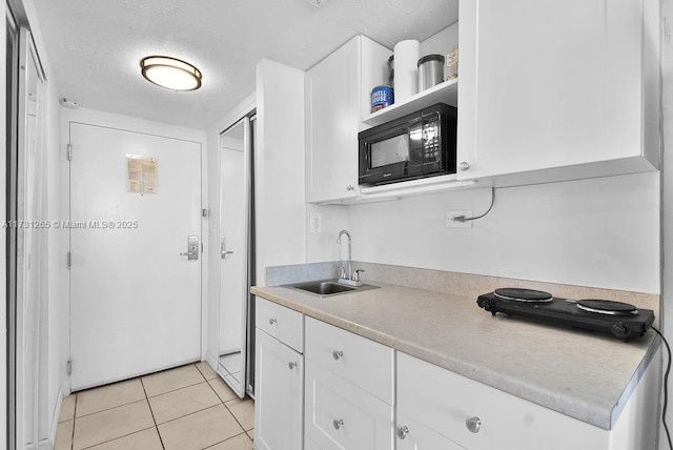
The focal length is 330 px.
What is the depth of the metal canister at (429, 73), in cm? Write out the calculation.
Endpoints: (430, 54), (430, 88)
True size: about 15.3 cm
Apparent size = 88 - 54 = 34 px
Distance from the camera = focal length * true size / apparent size = 330 * 15.3 / 34 = 148.5 cm
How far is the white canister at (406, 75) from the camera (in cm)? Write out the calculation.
Endpoints: (406, 39), (405, 100)
True size: about 29.4 cm
Apparent size = sqrt((406 - 405)^2 + (100 - 39)^2) = 61 px
Distance from the camera = focal length * true size / apparent size = 330 * 29.4 / 61 = 159.0 cm
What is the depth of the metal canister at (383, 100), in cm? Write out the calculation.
Endpoints: (381, 85), (381, 109)
True size: about 12.4 cm
Apparent size = 109 - 85 = 24 px
Distance from the camera = focal length * true size / apparent size = 330 * 12.4 / 24 = 170.5 cm
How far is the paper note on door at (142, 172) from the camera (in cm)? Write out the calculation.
Endpoints: (141, 155), (141, 193)
True size: about 33.1 cm
Apparent size = 193 - 155 = 38 px
Distance from the camera = focal length * true size / apparent size = 330 * 33.1 / 38 = 287.4 cm
